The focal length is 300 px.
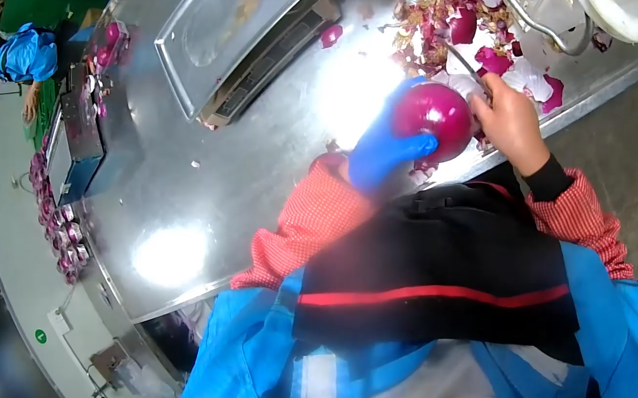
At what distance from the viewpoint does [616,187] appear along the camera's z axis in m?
0.811

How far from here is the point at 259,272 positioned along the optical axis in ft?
1.157

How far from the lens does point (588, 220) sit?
22.1 cm

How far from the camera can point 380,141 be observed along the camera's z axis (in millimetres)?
300

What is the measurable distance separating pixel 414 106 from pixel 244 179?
17.69 inches

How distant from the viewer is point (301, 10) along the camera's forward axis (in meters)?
0.406

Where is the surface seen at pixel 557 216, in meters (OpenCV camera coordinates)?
(0.257, 0.027, 0.251)

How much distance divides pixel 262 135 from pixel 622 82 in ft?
2.214

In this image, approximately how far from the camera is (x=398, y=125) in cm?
28.9

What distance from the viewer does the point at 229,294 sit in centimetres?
30.2

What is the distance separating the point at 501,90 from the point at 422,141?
13.0cm

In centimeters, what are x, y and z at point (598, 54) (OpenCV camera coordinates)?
(45.1, -23.4, 28.4)

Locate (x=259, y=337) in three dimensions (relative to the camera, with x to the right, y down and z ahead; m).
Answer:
(-0.049, 0.106, 0.209)

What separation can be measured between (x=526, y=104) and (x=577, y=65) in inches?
8.09

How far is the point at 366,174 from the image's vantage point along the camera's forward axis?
30.8 cm

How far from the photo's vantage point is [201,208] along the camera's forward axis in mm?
738
